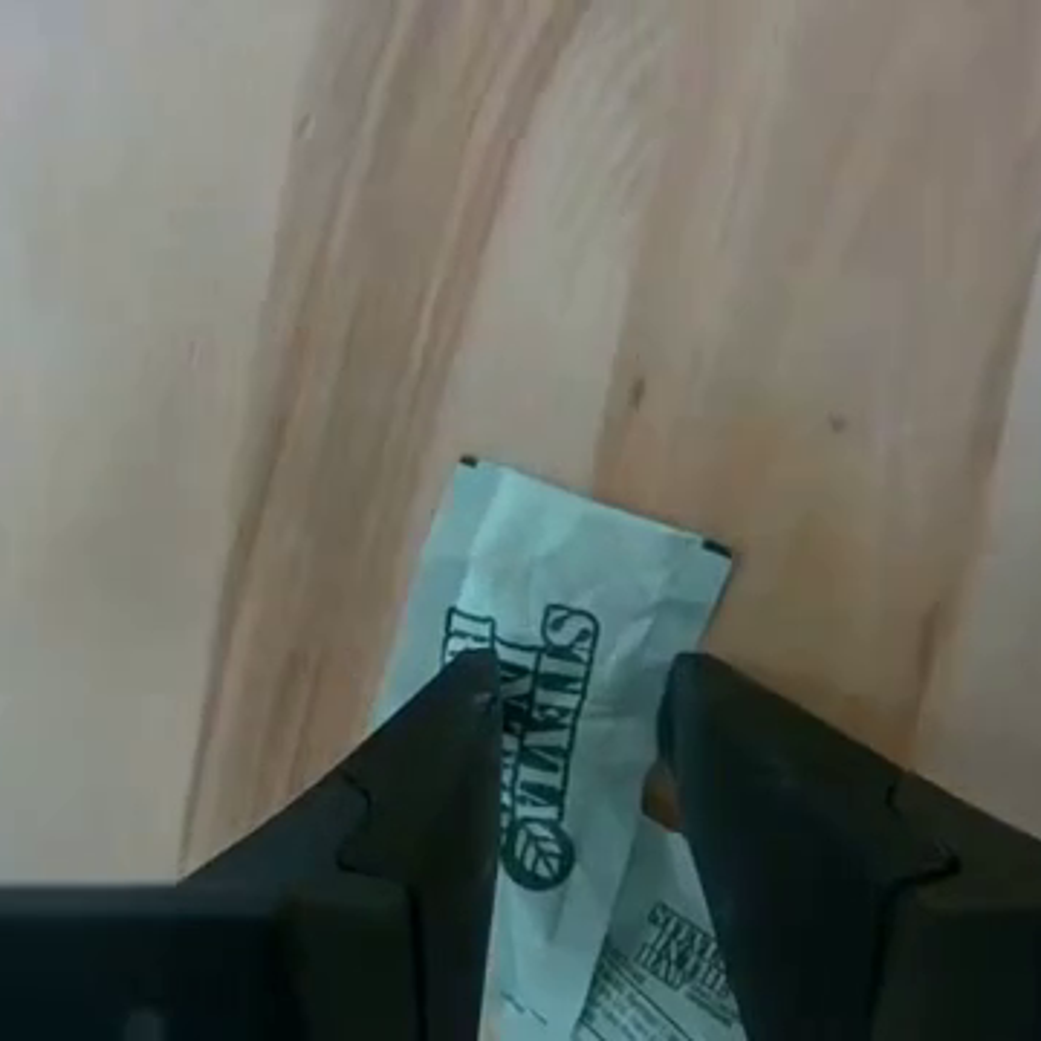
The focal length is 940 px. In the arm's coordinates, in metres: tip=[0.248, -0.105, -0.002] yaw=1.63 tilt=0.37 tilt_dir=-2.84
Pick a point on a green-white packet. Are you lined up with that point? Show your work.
Green-white packet: at (568, 582)
Spot straight below the gripper: (594, 692)
Gap right in the image ~ -0.003 m
Gap up in the image ~ 0.013 m
Image right, in the arm's axes = (cos(yaw), sin(yaw)) = (cos(1.63), sin(1.63)) = (-0.059, 0.998)
Image up, in the arm's axes = (-sin(yaw), cos(yaw)) = (-0.998, -0.059)
Move = gap right * image right + gap up * image up = -0.003 * (-0.059, 0.998) + 0.013 * (-0.998, -0.059) = (-0.013, -0.004) m
Target = tip + move = (0.248, -0.105) + (-0.013, -0.004) = (0.235, -0.109) m
Distance to move = sqrt((-0.013)**2 + (-0.004)**2) = 0.014 m
Lined up (within 0.02 m)? 0.014 < 0.02, so yes
